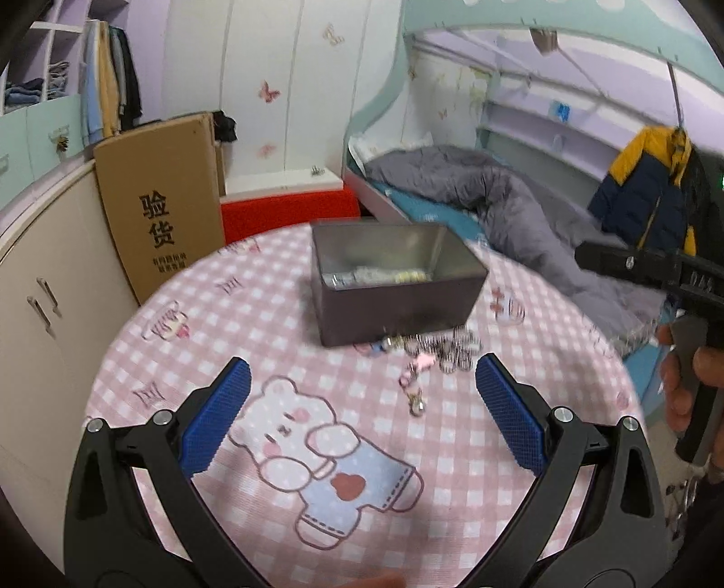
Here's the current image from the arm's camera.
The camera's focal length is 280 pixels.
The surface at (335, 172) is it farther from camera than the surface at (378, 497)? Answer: Yes
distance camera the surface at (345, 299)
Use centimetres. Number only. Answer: 19.7
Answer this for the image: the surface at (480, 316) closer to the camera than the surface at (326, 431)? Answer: No
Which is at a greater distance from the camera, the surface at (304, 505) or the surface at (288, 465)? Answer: surface at (288, 465)
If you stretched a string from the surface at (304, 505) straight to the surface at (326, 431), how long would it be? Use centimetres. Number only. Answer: 5.6
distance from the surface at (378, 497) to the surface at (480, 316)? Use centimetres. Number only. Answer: 20.7
